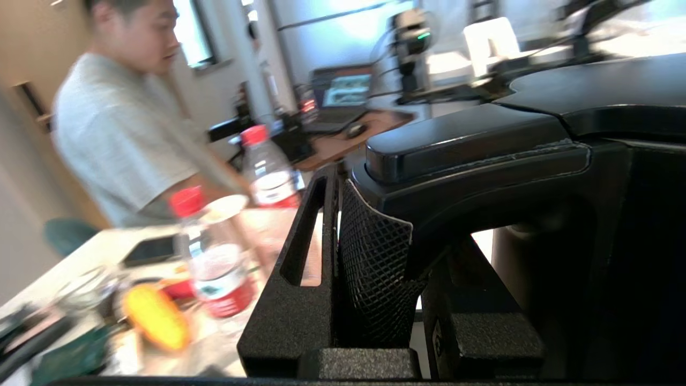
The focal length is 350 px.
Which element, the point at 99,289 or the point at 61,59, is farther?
the point at 61,59

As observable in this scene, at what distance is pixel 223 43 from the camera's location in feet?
11.756

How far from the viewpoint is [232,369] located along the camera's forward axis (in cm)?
41.0

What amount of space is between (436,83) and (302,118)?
0.783 meters

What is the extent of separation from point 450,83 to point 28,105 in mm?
2052

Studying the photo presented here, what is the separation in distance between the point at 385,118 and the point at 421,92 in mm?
193

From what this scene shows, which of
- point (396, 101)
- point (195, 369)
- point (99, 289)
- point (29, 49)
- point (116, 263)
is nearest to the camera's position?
point (195, 369)

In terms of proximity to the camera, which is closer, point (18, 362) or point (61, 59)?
point (18, 362)

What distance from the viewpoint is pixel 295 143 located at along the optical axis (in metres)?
1.109

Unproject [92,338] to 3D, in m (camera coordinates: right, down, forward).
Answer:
(-0.344, 0.193, 0.474)

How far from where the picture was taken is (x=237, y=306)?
1.312 ft

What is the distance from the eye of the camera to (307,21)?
156.0 centimetres

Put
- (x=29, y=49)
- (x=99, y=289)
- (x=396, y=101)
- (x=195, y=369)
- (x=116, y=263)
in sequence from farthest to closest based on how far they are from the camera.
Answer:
(x=29, y=49)
(x=396, y=101)
(x=116, y=263)
(x=99, y=289)
(x=195, y=369)

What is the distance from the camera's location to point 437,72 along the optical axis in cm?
157.5

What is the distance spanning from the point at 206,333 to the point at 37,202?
1867mm

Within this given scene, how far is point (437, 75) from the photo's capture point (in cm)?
158.0

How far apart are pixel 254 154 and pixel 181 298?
0.245m

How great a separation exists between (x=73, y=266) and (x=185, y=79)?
2807mm

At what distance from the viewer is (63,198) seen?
182.1cm

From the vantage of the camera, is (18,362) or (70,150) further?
(70,150)

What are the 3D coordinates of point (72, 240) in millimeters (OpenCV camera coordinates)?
(-733, 118, 934)

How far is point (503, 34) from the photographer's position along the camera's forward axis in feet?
4.311

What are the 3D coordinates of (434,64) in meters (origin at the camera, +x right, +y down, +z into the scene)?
(0.426, -0.624, 1.638)
